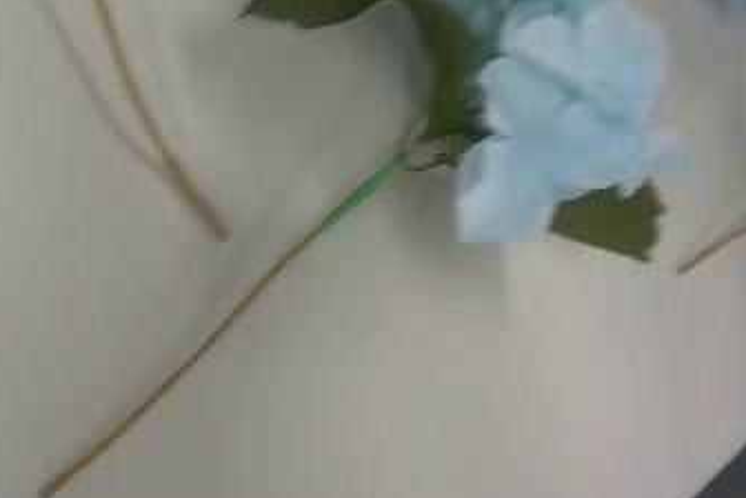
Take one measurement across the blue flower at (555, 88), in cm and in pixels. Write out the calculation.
Actual size ≈ 6.1 cm
Opposite edges: (547, 17), (568, 198)
Size in pixels = sqrt((568 - 547)^2 + (198 - 17)^2) = 182 px
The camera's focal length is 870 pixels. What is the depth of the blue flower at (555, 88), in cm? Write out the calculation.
Depth = focal length * actual size / size in pixels = 870 * 6.1 / 182 = 29.2 cm
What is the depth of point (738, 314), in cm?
54.5
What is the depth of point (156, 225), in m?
0.321
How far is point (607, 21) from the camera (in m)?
0.291
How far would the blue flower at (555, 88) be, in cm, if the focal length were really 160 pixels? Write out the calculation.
Depth = focal length * actual size / size in pixels = 160 * 6.1 / 182 = 5.4 cm
